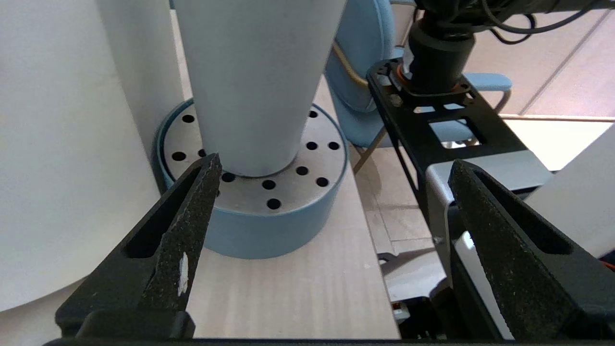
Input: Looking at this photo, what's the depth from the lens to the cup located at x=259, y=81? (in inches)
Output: 5.4 in or so.
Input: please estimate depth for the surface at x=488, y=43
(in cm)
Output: Its depth is about 140.9 cm.
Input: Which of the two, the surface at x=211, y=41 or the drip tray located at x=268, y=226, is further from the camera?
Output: It would be the drip tray located at x=268, y=226.
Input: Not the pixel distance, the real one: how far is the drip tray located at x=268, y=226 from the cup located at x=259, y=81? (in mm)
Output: Best guess: 82 mm.
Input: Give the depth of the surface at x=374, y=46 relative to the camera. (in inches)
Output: About 26.1 in.
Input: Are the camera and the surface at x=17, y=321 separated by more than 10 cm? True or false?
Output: true
